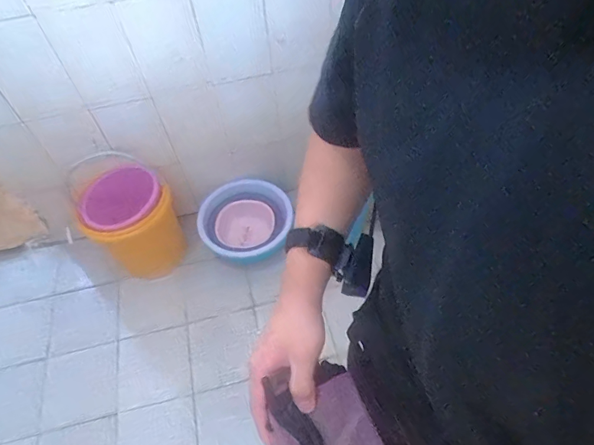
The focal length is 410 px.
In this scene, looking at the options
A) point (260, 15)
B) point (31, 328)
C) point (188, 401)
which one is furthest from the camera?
point (31, 328)

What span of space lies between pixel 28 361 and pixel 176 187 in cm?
77.7

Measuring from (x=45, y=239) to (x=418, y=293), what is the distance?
156.1 cm

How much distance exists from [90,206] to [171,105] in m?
0.41

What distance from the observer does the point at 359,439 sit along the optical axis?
37.2cm

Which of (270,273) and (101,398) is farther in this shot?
(270,273)

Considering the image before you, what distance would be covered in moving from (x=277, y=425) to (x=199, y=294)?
1.16 meters

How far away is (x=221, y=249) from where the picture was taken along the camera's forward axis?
147.2 centimetres

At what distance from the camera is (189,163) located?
1.57 m

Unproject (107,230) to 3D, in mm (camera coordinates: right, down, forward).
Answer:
(-584, 25, 1250)

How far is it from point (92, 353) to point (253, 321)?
0.55 metres

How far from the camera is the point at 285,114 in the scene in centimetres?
153.5

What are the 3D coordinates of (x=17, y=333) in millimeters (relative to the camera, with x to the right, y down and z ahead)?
(-972, 385, 1409)

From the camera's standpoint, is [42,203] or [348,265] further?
[42,203]

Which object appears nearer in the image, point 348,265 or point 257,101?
point 348,265

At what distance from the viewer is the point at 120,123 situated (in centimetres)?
126.4

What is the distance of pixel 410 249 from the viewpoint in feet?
1.54

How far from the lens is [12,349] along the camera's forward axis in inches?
54.42

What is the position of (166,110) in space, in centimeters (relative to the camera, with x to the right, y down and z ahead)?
(-42.7, -36.9, 132.8)

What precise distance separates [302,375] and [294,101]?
1.28 m

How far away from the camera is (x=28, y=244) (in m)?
1.54

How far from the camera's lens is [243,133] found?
1.50 metres

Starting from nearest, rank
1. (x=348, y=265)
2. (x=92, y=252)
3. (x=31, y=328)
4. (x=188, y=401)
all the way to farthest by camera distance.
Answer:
(x=348, y=265) < (x=188, y=401) < (x=31, y=328) < (x=92, y=252)
